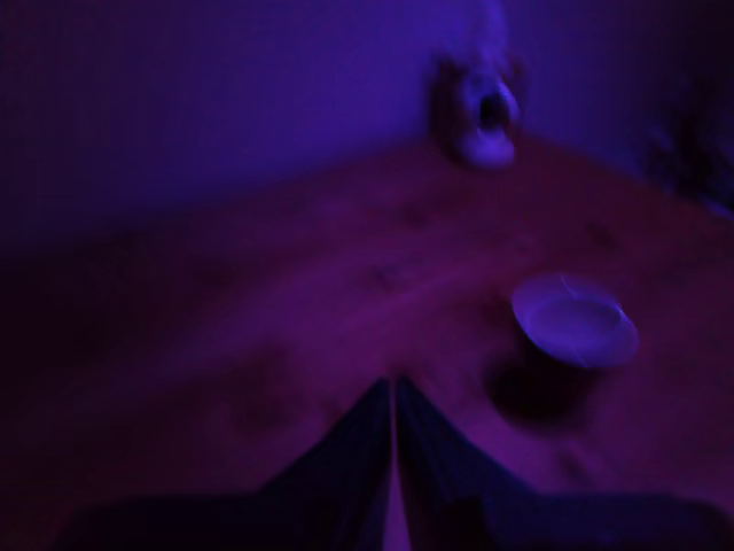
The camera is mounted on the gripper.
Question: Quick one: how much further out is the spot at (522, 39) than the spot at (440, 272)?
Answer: 24 cm

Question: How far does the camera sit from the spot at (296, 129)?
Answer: 76 cm

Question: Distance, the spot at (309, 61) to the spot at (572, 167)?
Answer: 41 cm

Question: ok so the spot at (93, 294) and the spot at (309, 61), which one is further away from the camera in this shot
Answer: the spot at (309, 61)

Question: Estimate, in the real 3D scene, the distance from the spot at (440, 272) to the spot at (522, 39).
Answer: 48 cm

